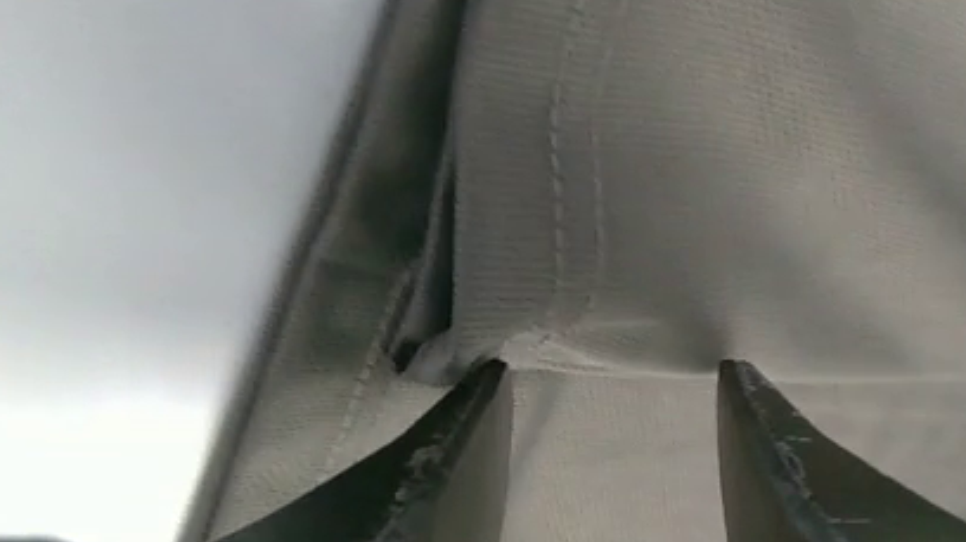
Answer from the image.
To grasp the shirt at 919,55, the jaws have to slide right.
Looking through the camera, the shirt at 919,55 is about 149 mm away.
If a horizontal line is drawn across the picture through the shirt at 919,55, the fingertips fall below it.
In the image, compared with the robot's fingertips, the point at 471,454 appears lower.
